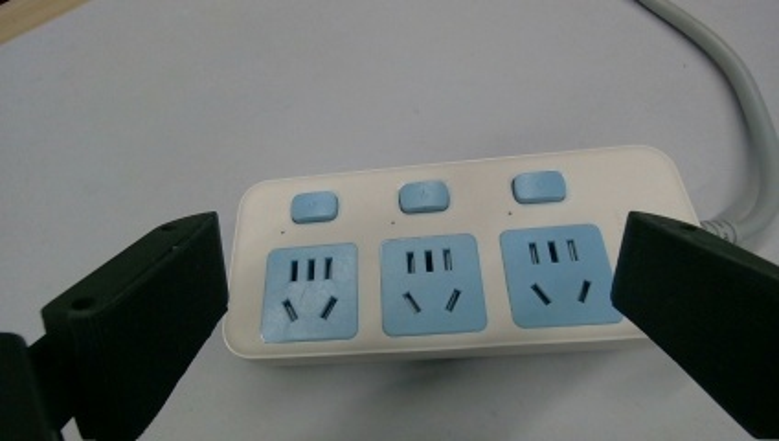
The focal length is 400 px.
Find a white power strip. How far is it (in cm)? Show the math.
Position in the image: (440, 261)
Edges: (452, 164), (465, 355)
Apparent size = sqrt((465 - 452)^2 + (355 - 164)^2) = 191 px
True size: about 7.0 cm
Depth = focal length * true size / apparent size = 400 * 7.0 / 191 = 14.7 cm
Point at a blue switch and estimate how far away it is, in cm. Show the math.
Position in the image: (315, 206)
Edges: (293, 207), (337, 207)
Apparent size = 337 - 293 = 44 px
True size: about 1.7 cm
Depth = focal length * true size / apparent size = 400 * 1.7 / 44 = 15.5 cm
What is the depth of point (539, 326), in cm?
12.6
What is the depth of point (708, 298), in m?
0.071
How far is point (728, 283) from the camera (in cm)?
6.7
